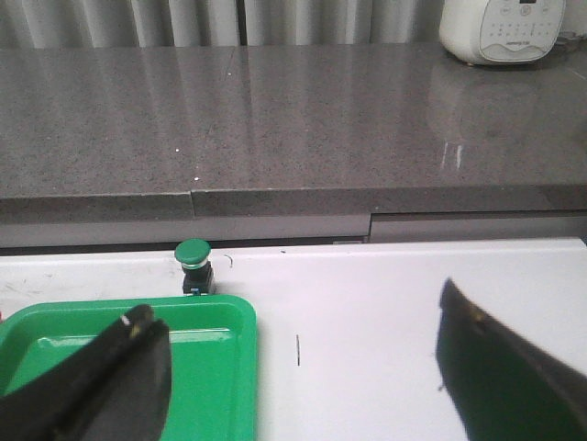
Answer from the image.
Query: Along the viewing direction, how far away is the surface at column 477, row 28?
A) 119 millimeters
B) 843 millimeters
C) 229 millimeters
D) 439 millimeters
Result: B)
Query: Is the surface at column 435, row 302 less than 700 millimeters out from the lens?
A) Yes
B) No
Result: A)
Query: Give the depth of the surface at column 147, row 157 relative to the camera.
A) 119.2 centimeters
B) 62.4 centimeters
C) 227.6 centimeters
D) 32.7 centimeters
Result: B)
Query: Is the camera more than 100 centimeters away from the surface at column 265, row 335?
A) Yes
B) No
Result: B)
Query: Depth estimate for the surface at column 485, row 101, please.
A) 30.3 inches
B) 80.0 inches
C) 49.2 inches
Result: A)
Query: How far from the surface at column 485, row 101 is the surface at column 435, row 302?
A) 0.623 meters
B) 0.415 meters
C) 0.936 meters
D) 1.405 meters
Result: B)
